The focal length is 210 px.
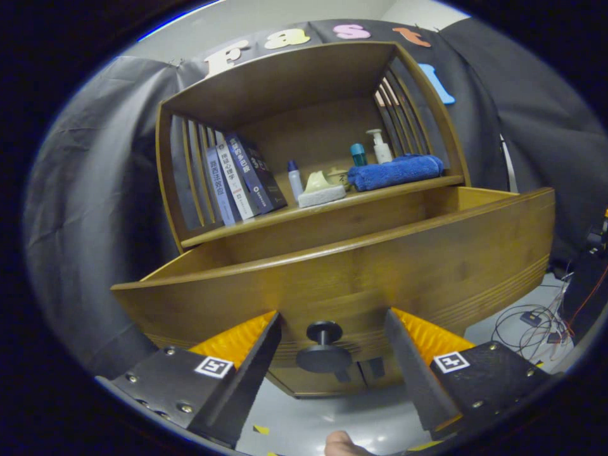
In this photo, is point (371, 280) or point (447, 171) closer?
point (371, 280)

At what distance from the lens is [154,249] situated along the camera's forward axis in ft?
2.036

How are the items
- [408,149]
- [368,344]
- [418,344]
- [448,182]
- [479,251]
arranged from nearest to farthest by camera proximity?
[418,344] < [479,251] < [368,344] < [448,182] < [408,149]

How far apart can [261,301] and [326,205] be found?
19.5 cm

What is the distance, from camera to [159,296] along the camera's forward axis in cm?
16.3

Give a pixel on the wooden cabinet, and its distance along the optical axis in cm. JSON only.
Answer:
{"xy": [302, 114], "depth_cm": 60.7}

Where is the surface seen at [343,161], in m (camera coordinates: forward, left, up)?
(0.621, -0.120, 0.243)

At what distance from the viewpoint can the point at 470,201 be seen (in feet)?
0.764

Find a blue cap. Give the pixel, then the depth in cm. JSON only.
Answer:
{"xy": [292, 166], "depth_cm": 56.3}

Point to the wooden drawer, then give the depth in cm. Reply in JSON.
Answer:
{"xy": [365, 266], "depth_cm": 13.5}

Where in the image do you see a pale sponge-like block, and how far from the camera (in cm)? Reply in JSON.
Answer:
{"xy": [320, 197], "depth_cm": 30.4}

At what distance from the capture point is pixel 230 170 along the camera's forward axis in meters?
0.506

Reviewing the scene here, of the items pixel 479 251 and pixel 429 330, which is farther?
pixel 479 251

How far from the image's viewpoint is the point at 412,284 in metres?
0.135

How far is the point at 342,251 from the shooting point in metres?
0.134

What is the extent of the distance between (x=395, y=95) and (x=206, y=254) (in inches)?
23.80

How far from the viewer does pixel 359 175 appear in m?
0.361

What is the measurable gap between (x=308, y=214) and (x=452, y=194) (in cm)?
24.9

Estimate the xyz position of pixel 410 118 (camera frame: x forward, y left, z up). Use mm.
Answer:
(379, -240, 304)

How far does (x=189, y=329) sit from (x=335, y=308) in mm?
156

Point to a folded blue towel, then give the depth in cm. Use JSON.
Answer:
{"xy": [395, 171], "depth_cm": 32.9}

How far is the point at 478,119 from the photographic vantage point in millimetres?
545

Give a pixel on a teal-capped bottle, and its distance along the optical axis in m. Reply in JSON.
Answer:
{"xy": [358, 154], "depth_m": 0.519}
